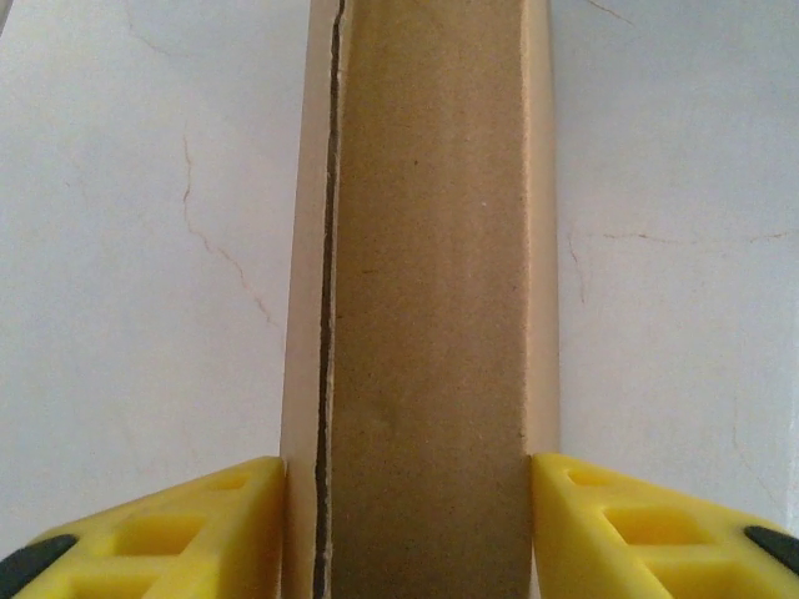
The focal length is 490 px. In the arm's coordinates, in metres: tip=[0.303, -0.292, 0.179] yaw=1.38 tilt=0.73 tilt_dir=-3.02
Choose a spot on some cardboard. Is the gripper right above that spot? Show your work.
Cardboard: at (420, 399)
Spot straight below the gripper: (408, 481)
Offset right in the picture ≈ 0.004 m
Offset up in the picture ≈ 0.015 m
Picture right, in the arm's axes = (cos(yaw), sin(yaw)) = (cos(1.38), sin(1.38)) = (0.190, 0.982)
Picture up, in the arm's axes = (-sin(yaw), cos(yaw)) = (-0.982, 0.190)
Move = offset right × picture right + offset up × picture up = 0.004 × (0.190, 0.982) + 0.015 × (-0.982, 0.190) = (-0.014, 0.007) m
New position = tip + move = (0.303, -0.292) + (-0.014, 0.007) = (0.289, -0.285) m
Length of the move = √((-0.014)² + 0.007²) = 0.016 m
Lined up (within 0.02 m)? 0.016 < 0.02, so yes
